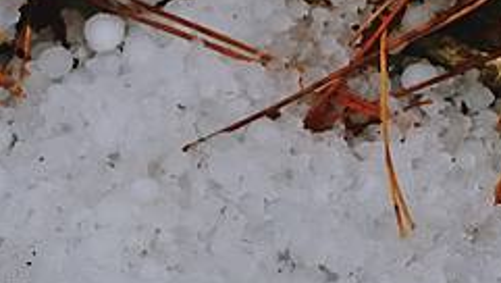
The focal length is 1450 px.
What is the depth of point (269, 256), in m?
0.38
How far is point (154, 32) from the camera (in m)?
0.38
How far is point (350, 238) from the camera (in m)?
0.38
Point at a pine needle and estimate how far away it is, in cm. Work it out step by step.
Pixel: (389, 148)
Endpoints: (381, 36), (402, 236)
Apparent size = √((402 − 381)² + (236 − 36)²) = 201 px
Real size ≈ 5.2 cm
Depth = focal length × real size ÷ apparent size = 1450 × 5.2 ÷ 201 = 37.5 cm
